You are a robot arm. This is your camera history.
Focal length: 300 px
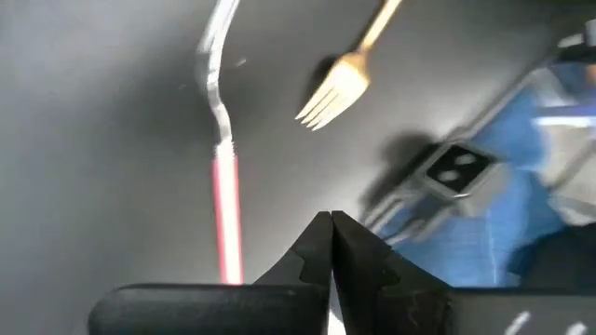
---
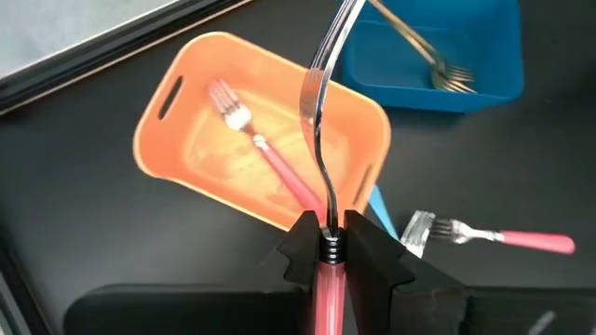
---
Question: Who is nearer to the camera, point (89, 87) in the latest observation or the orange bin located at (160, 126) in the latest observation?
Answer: the orange bin located at (160, 126) in the latest observation

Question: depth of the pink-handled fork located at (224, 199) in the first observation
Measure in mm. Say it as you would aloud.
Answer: one hundred ninety-six millimetres

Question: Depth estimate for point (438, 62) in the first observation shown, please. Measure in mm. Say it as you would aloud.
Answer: two hundred twenty-nine millimetres

